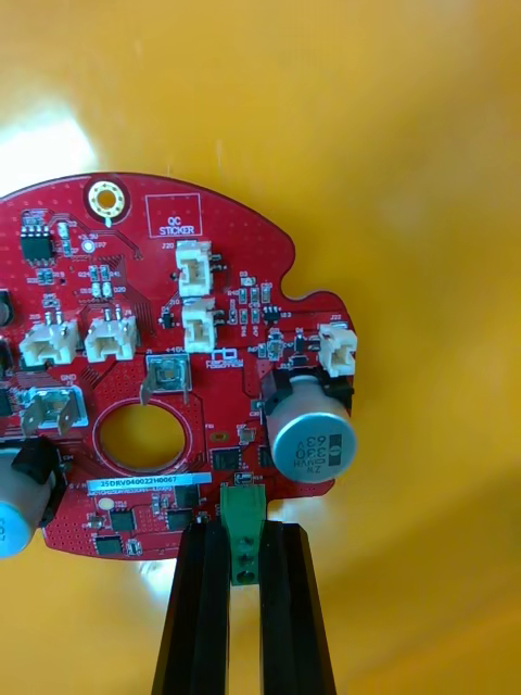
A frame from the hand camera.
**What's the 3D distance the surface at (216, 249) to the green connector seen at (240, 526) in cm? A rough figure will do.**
6 cm

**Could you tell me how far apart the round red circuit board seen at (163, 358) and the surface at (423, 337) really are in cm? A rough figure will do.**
6 cm

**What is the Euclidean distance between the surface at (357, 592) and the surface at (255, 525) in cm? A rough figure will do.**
5 cm

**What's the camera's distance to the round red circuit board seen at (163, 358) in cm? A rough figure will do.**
9 cm

